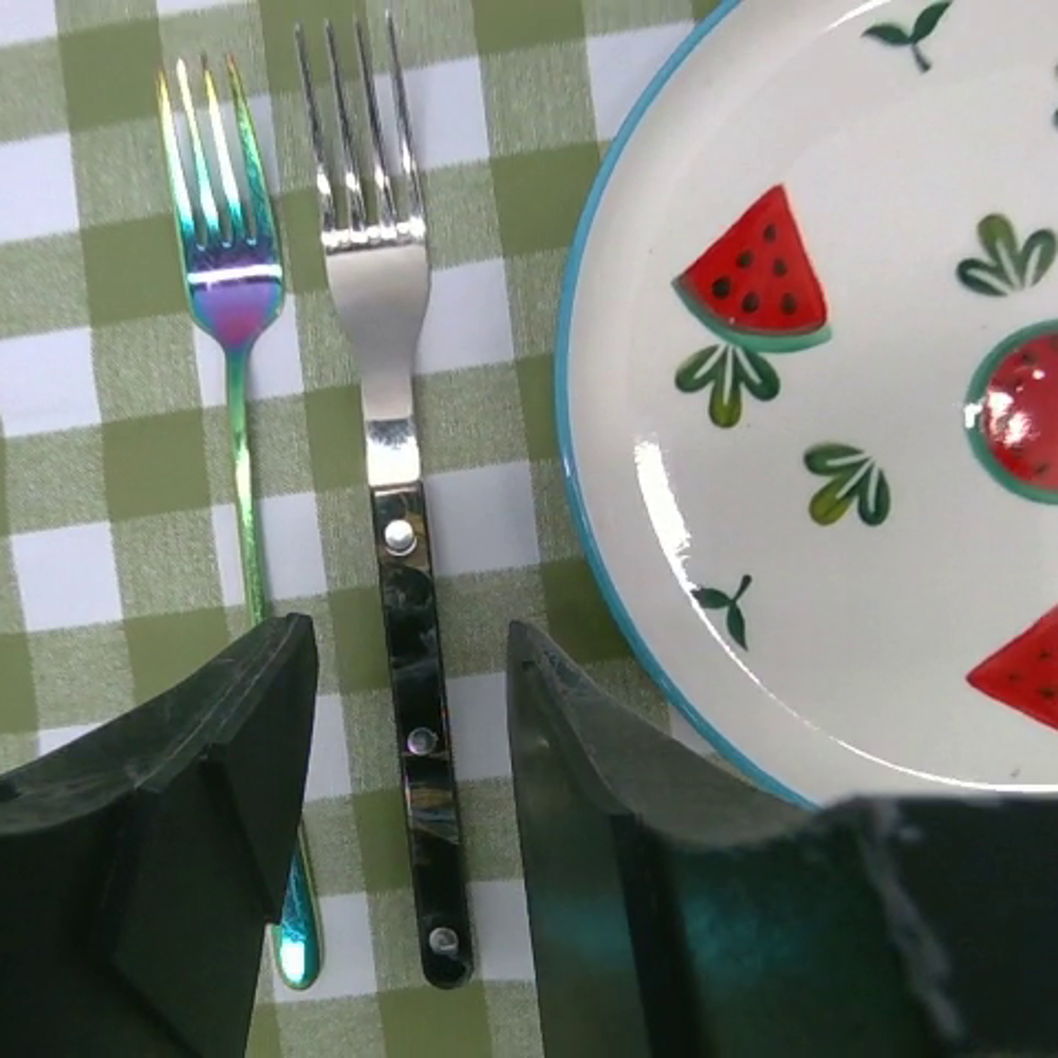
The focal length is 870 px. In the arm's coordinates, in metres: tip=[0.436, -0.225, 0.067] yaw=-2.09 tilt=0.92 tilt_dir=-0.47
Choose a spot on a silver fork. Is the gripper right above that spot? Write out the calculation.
Silver fork: pixel (375, 241)
Spot straight below the gripper: (426, 615)
Offset right in the image ≈ -0.012 m
Offset up in the image ≈ 0.086 m
Image right, in the arm's axes = (cos(yaw), sin(yaw)) = (cos(-2.09), sin(-2.09)) = (-0.496, -0.868)
Image up, in the arm's axes = (-sin(yaw), cos(yaw)) = (0.868, -0.496)
Move = offset right × image right + offset up × image up = -0.012 × (-0.496, -0.868) + 0.086 × (0.868, -0.496) = (0.081, -0.032) m
Goal = tip + move = (0.436, -0.225) + (0.081, -0.032) = (0.517, -0.257) m
Length of the move = √(0.081² + (-0.032)²) = 0.087 m
Lined up (within 0.02 m)? 0.087 ≥ 0.02, so no
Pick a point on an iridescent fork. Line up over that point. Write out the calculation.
Iridescent fork: pixel (225, 241)
Spot straight below the gripper: (426, 615)
Offset right in the image ≈ -0.048 m
Offset up in the image ≈ 0.086 m
Image right, in the arm's axes = (cos(yaw), sin(yaw)) = (cos(-2.09), sin(-2.09)) = (-0.496, -0.868)
Image up, in the arm's axes = (-sin(yaw), cos(yaw)) = (0.868, -0.496)
Move = offset right × image right + offset up × image up = -0.048 × (-0.496, -0.868) + 0.086 × (0.868, -0.496) = (0.098, -0.001) m
Goal = tip + move = (0.436, -0.225) + (0.098, -0.001) = (0.534, -0.226) m
Length of the move = √(0.098² + (-0.001)²) = 0.098 m
Lined up before moving (within 0.02 m)? 0.098 ≥ 0.02, so no
